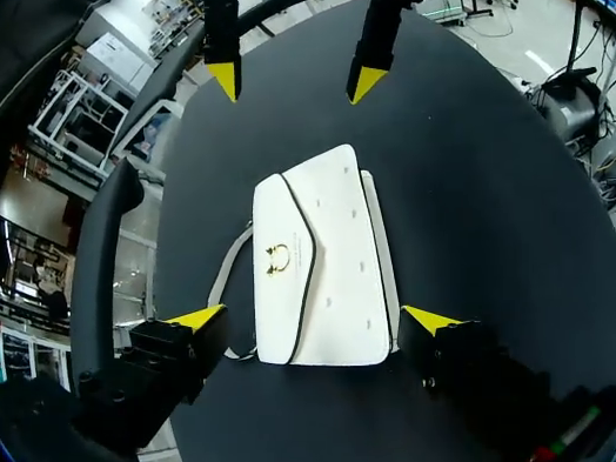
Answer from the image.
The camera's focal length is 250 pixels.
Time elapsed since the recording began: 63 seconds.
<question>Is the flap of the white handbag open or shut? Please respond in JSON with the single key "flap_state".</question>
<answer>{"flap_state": "shut"}</answer>
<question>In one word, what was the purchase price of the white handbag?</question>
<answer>Unknown</answer>
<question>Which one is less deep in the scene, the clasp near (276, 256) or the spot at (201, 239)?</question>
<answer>clasp near (276, 256)</answer>
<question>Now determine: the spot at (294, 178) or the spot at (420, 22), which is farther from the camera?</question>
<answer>spot at (420, 22)</answer>
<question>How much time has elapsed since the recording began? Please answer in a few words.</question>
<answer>63 seconds</answer>
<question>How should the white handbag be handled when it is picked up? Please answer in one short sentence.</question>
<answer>Grip it gently by its sides, taking care not to scratch its surface or snag its strap.</answer>
